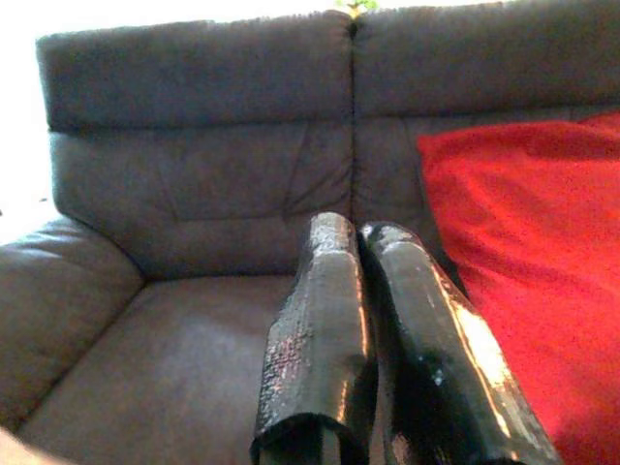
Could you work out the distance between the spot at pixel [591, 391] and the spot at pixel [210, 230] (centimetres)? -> around 65.2 cm
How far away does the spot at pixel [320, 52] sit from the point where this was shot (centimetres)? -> around 73.5 cm
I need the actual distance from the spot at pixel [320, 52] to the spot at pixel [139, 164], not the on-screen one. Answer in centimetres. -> around 42.2 cm
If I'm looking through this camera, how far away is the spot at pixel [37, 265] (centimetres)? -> around 66.8 cm
